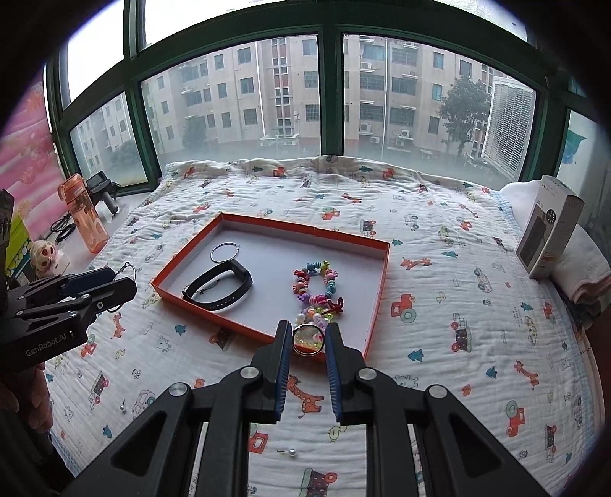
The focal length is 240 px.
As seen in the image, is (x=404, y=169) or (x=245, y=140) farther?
(x=245, y=140)

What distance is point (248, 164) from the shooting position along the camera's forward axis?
58.6 cm

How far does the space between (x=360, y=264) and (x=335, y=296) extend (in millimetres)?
69

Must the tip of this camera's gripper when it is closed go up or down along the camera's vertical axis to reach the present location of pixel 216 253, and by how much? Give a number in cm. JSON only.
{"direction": "up", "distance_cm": 5.5}

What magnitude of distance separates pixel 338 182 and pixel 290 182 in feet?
0.386

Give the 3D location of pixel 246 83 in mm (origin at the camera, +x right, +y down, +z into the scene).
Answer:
(-156, -468, 462)

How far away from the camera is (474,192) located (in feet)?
1.553

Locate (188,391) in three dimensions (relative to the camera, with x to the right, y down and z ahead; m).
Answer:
(-0.042, 0.045, 0.067)

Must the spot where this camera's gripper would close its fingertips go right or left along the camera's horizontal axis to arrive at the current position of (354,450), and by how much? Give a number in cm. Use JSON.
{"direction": "right", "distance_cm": 4.3}

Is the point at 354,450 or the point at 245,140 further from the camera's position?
the point at 245,140

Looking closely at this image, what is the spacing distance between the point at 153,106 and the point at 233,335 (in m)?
0.755

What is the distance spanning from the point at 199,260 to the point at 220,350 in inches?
6.87

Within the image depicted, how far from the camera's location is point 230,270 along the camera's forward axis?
0.331 m

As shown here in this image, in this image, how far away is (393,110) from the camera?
45.8 cm

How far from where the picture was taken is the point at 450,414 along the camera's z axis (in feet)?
0.178

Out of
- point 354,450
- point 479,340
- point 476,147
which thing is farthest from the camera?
point 476,147

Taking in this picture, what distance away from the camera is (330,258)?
13.82 inches

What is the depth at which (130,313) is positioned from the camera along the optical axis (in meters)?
0.284

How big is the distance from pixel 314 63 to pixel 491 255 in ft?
1.867

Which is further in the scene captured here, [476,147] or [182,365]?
[476,147]

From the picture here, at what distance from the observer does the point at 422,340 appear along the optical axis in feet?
0.795

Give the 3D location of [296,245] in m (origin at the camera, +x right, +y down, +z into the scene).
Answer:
(-0.015, -0.030, 0.375)

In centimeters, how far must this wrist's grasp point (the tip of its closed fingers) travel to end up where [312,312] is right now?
13.2

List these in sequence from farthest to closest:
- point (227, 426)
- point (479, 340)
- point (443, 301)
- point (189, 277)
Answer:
1. point (189, 277)
2. point (443, 301)
3. point (479, 340)
4. point (227, 426)

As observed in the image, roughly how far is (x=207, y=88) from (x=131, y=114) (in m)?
0.290

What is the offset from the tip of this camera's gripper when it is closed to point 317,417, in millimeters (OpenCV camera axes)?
(9, 109, 61)

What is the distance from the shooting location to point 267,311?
0.286 m
